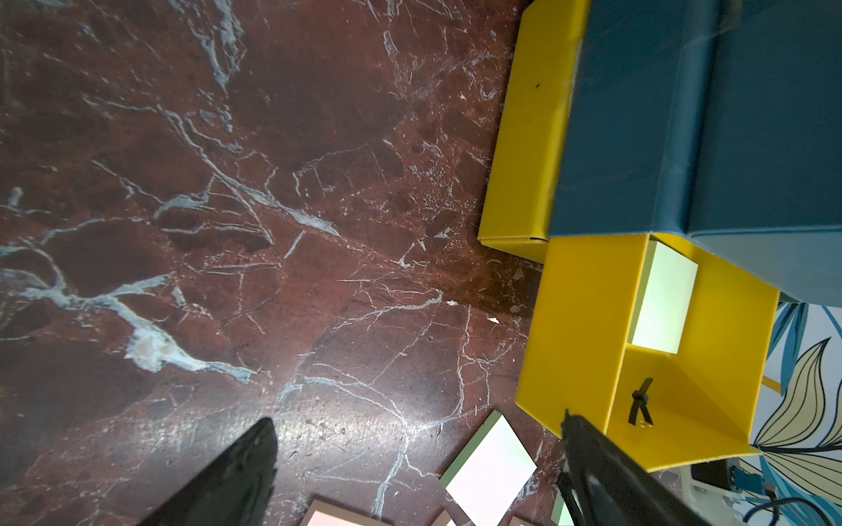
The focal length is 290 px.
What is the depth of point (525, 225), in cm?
20.5
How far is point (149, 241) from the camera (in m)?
0.168
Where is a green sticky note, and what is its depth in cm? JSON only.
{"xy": [663, 304], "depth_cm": 23.8}
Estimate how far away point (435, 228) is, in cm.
24.8
